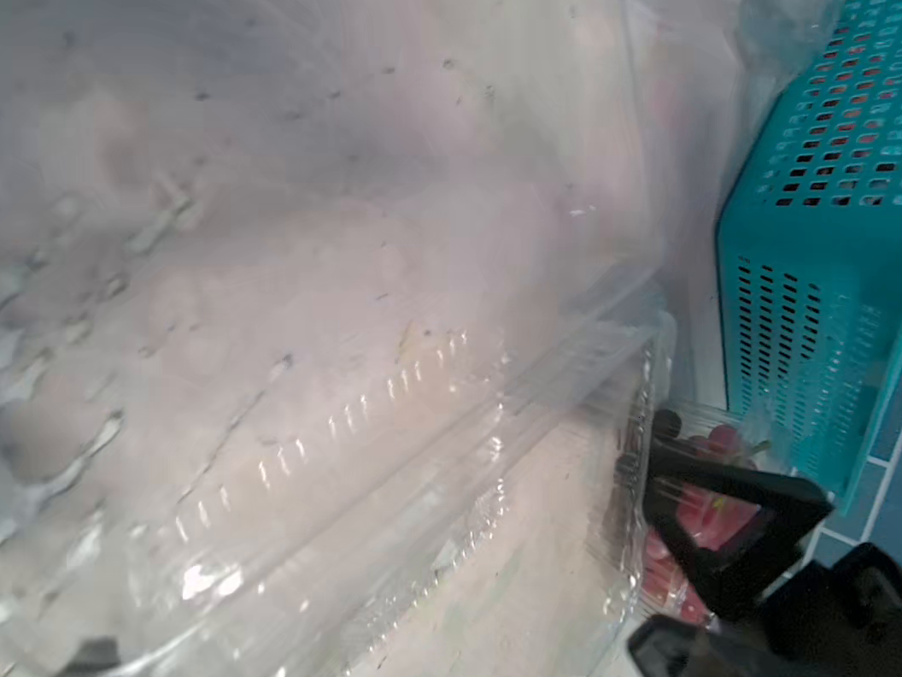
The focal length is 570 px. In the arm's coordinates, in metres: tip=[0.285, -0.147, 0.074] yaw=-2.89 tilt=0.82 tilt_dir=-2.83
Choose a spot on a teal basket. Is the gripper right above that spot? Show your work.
Teal basket: pixel (858, 176)
Spot straight below the gripper: (208, 470)
Error right in the picture ≈ 0.348 m
Error up in the picture ≈ 0.022 m
Picture right, in the arm's axes = (cos(yaw), sin(yaw)) = (cos(-2.89), sin(-2.89)) = (-0.969, -0.249)
Picture up, in the arm's axes = (-sin(yaw), cos(yaw)) = (0.249, -0.969)
Move = error right × picture right + error up × picture up = 0.348 × (-0.969, -0.249) + 0.022 × (0.249, -0.969) = (-0.332, -0.108) m
New position = tip + move = (0.285, -0.147) + (-0.332, -0.108) = (-0.047, -0.255) m
Length of the move = √((-0.332)² + (-0.108)²) = 0.349 m
Lined up (within 0.02 m)? 0.349 ≥ 0.02, so no
